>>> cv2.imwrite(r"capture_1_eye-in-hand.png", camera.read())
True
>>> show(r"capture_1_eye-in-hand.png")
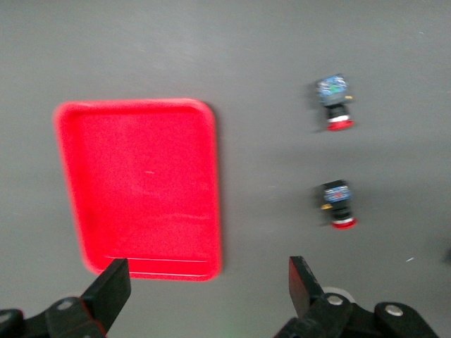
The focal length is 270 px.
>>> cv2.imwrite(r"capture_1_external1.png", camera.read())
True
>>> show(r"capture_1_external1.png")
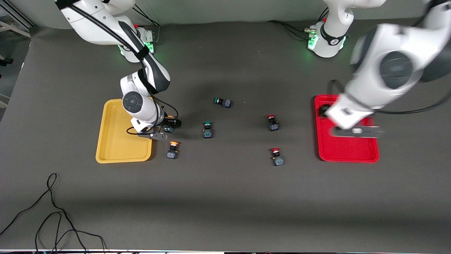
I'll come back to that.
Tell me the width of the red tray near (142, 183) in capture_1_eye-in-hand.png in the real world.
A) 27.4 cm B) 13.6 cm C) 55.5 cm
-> A
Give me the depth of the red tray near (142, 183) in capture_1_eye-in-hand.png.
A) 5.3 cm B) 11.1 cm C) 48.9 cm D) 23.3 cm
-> C
